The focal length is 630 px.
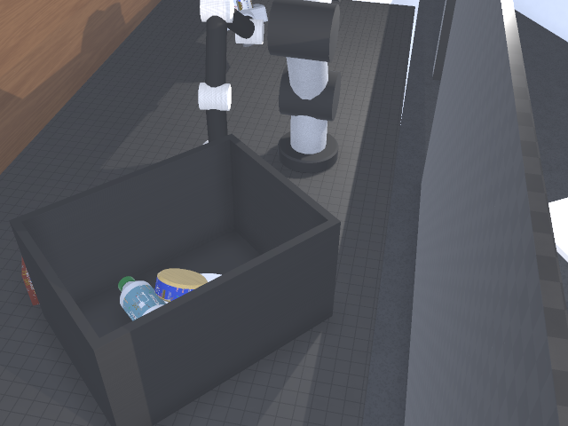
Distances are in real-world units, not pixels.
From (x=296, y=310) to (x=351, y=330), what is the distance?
0.398 ft

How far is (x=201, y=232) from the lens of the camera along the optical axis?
120.8cm

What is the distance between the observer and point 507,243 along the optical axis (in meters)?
0.729

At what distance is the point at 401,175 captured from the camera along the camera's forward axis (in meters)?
2.671

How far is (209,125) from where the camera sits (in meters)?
1.380

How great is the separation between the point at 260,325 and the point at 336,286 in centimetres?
22.8

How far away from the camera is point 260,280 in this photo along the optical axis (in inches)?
35.76

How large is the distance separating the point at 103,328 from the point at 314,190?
21.11 inches

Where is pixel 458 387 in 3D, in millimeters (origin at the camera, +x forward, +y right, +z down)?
(932, 260, 260)

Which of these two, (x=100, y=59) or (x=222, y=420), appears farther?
(x=100, y=59)

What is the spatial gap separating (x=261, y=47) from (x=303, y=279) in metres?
1.096

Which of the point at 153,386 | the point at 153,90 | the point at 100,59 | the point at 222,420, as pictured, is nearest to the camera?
the point at 153,386

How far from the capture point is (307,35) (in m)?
1.127

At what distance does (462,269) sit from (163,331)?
1.698 feet

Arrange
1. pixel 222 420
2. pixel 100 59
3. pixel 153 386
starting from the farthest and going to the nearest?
pixel 100 59
pixel 222 420
pixel 153 386

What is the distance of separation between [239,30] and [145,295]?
26.65 inches

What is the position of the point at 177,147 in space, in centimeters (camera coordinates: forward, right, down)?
(148.6, -25.2, -15.4)

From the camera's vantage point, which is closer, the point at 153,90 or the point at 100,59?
the point at 153,90

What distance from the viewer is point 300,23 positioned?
1.125 m

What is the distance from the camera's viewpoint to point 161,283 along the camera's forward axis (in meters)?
1.025

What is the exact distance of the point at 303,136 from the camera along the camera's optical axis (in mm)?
1383

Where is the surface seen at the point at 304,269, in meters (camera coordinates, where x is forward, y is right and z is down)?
(0.966, 0.032, 0.087)
